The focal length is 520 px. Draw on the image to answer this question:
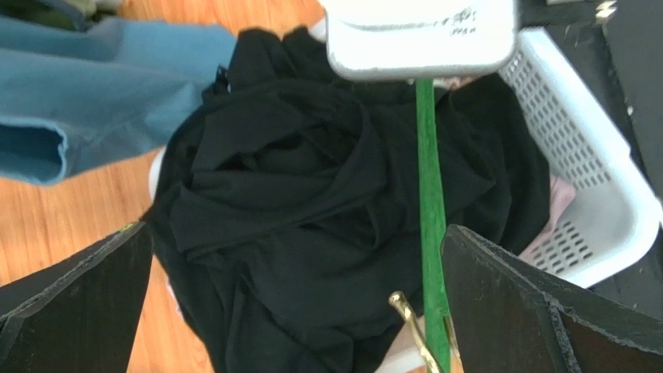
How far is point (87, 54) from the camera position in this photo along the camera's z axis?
473 millimetres

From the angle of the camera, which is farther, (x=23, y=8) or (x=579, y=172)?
(x=23, y=8)

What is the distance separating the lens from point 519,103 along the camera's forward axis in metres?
0.429

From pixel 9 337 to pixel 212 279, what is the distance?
35.4 centimetres

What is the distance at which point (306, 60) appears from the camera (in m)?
0.408

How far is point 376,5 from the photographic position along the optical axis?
0.357 ft

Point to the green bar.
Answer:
(429,195)

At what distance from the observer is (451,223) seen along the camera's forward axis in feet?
1.304

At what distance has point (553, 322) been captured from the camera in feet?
0.289

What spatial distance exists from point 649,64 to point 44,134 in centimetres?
46.6

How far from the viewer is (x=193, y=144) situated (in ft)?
1.486

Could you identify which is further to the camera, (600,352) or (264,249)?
(264,249)

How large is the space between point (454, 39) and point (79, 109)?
15.28 inches

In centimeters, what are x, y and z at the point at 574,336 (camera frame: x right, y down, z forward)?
(3.7, 2.3, 8.2)

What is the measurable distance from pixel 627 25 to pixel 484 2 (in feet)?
1.285

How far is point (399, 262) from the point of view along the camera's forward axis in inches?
15.20

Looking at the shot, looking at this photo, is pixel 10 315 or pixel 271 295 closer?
pixel 10 315

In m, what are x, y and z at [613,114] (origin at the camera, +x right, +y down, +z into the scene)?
(0.230, -0.060, 0.434)
